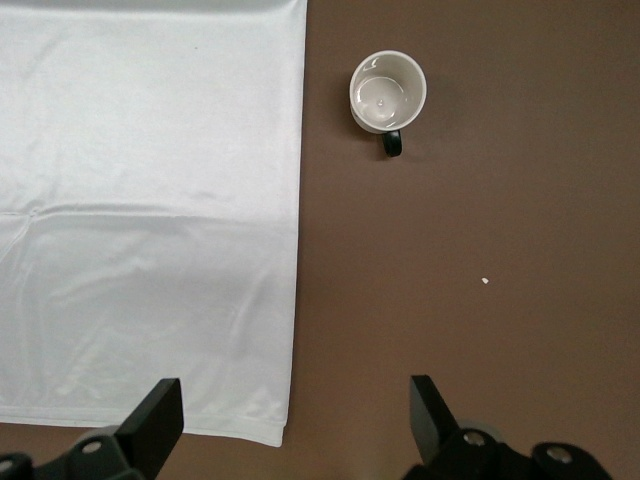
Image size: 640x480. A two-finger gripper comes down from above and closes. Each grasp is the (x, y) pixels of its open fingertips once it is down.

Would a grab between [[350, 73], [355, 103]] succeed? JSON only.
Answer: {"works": false, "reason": "finger_hits_object"}

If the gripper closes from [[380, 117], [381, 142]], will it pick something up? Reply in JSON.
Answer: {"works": true}

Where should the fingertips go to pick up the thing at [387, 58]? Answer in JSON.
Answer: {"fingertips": [[401, 100], [432, 93]]}

